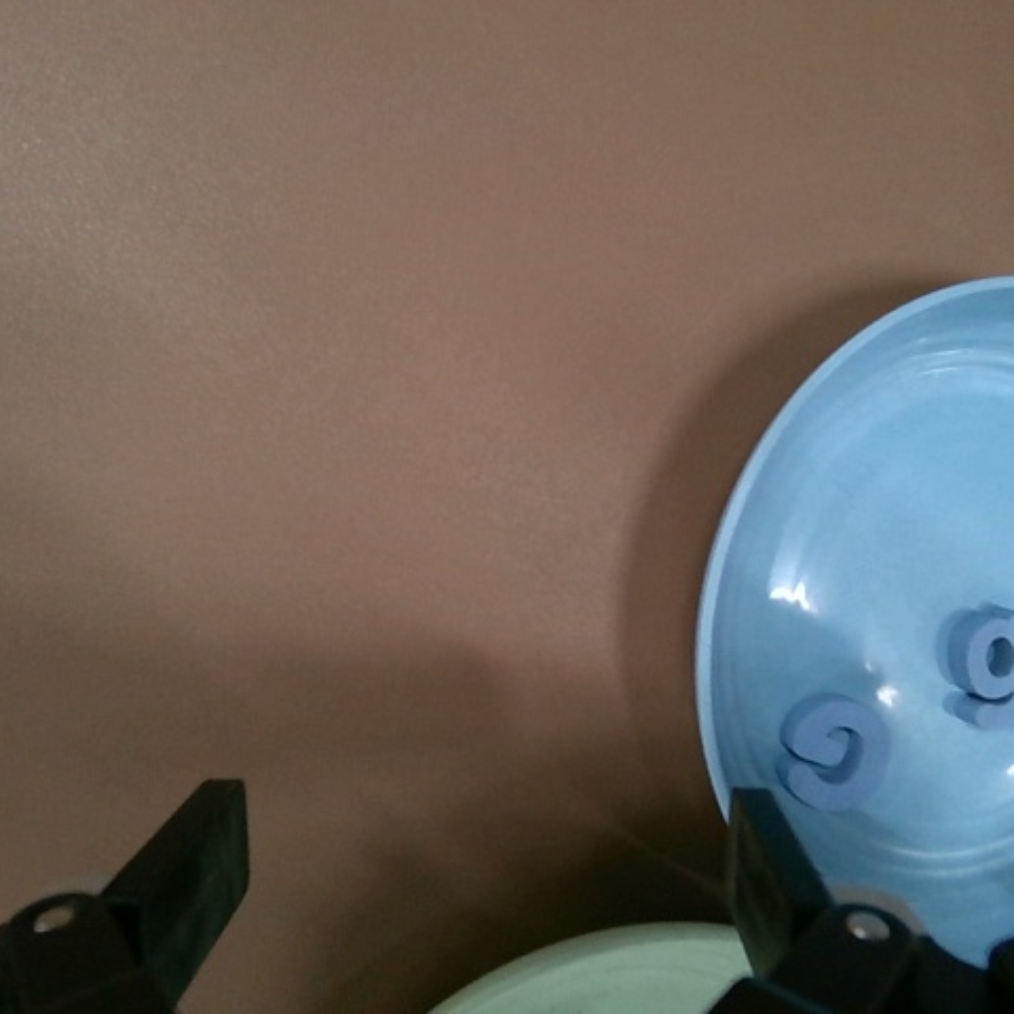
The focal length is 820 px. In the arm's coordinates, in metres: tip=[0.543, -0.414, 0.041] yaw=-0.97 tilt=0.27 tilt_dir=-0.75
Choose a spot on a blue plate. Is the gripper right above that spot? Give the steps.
Blue plate: at (996, 455)
Going straight down, the gripper lands at: (454, 754)
Gap right in the picture ~ 0.162 m
Gap up in the picture ~ 0.076 m
Picture right, in the arm's axes = (cos(yaw), sin(yaw)) = (cos(-0.97), sin(-0.97)) = (0.565, -0.825)
Picture up, in the arm's axes = (-sin(yaw), cos(yaw)) = (0.825, 0.565)
Move = gap right * picture right + gap up * picture up = 0.162 * (0.565, -0.825) + 0.076 * (0.825, 0.565) = (0.154, -0.091) m
New position = tip + move = (0.543, -0.414) + (0.154, -0.091) = (0.697, -0.505) m
Distance to move = sqrt(0.154**2 + (-0.091)**2) = 0.179 m
Lined up (within 0.02 m)? 0.179 >= 0.02, so no
